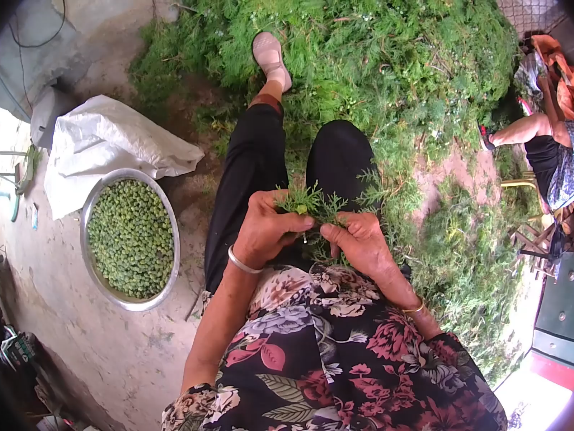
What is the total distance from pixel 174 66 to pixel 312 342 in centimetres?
102.1

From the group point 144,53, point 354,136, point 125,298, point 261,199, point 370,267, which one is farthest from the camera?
point 144,53

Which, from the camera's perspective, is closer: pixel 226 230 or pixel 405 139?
pixel 226 230

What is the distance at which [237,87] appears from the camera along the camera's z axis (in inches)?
25.63

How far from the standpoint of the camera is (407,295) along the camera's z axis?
26.8 centimetres

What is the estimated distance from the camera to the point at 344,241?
0.900ft

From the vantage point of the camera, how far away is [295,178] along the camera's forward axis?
28.51 inches

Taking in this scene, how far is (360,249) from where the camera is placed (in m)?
0.259

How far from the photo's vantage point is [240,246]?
0.289 metres

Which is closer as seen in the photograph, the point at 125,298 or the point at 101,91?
the point at 125,298

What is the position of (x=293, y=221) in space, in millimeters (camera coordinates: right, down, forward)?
(8, 8, 283)

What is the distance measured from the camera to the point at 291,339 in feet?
0.663

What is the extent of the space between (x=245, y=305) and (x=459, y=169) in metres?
1.014

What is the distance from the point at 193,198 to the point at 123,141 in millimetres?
318

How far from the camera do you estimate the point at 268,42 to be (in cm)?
54.2

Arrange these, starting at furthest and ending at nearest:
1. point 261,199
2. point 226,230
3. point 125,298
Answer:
point 125,298, point 226,230, point 261,199

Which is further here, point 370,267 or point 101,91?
point 101,91

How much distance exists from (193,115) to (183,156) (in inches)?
7.42

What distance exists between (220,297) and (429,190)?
32.88 inches

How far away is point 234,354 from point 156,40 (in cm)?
106.1

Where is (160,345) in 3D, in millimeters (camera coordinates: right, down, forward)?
(-536, 555, 703)

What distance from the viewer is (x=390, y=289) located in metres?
0.272

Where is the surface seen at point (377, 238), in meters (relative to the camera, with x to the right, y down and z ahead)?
(0.114, 0.030, 0.262)
